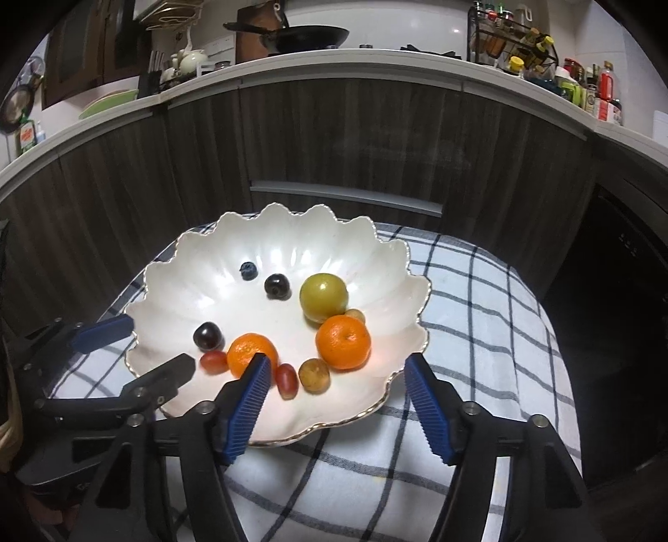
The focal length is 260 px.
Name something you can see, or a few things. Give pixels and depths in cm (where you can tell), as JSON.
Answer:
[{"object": "tan longan", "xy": [314, 375], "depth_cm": 19.6}, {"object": "green plum", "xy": [323, 296], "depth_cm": 23.4}, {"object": "white scalloped bowl", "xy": [375, 267], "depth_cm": 28.3}, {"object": "cherry", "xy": [277, 286], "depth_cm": 27.4}, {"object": "blueberry", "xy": [249, 270], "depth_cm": 30.2}, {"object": "white counter", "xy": [355, 58]}]

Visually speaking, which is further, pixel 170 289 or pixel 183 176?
pixel 183 176

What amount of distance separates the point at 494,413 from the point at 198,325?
0.310m

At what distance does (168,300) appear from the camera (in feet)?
0.779

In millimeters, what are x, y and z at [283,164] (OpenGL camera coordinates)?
(-159, 359, -682)

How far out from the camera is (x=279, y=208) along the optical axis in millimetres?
322

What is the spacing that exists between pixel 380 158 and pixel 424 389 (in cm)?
63.3

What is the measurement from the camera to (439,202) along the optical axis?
0.618 metres

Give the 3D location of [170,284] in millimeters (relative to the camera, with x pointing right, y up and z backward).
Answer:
(-188, 4, -246)

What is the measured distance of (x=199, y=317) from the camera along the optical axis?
0.257 meters

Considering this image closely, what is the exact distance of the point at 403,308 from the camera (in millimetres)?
229

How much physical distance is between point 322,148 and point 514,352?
0.636m

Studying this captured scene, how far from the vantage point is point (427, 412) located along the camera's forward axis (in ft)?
0.250

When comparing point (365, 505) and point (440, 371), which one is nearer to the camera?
point (365, 505)

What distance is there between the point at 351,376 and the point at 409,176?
559 mm

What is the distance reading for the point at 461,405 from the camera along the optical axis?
2.69 inches

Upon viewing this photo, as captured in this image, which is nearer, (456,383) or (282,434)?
(282,434)

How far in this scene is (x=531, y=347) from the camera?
0.228 m
